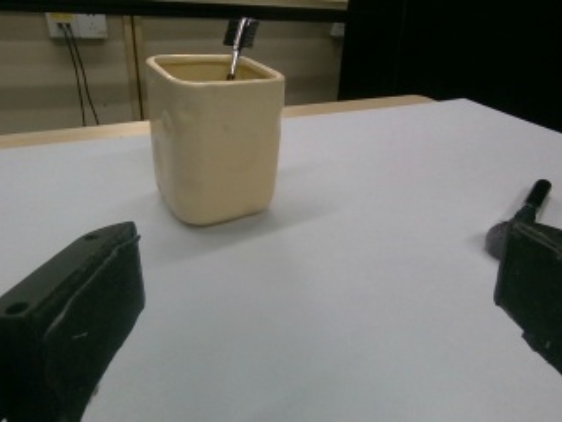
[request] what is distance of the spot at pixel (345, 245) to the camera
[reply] Roughly 28.7 centimeters
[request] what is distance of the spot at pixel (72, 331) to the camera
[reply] Roughly 6.0 centimeters
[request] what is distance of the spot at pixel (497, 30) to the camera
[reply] Roughly 109.6 centimeters
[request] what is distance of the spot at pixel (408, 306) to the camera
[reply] Roughly 23.9 centimeters
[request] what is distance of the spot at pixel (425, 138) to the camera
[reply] Roughly 50.1 centimeters
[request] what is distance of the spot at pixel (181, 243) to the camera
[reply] Roughly 27.0 centimeters
